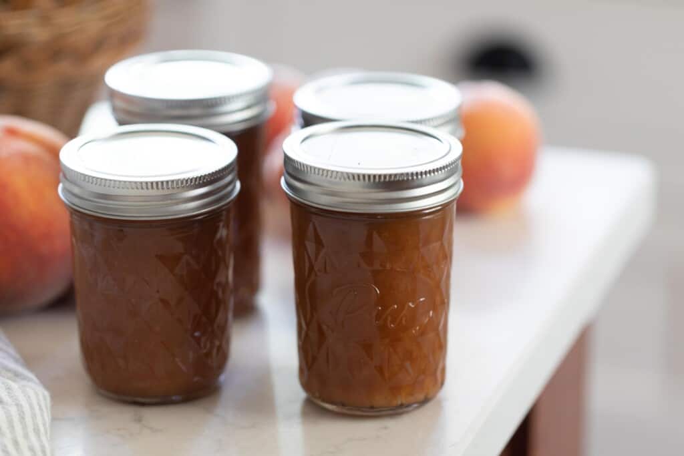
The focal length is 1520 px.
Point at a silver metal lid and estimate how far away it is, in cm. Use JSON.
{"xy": [371, 167], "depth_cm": 60.0}
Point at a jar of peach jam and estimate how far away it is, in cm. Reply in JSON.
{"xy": [372, 262], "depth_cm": 60.2}
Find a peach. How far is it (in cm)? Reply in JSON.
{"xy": [496, 146], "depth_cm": 81.9}
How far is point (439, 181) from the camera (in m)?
0.602
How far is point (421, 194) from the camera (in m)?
0.596
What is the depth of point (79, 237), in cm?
63.0
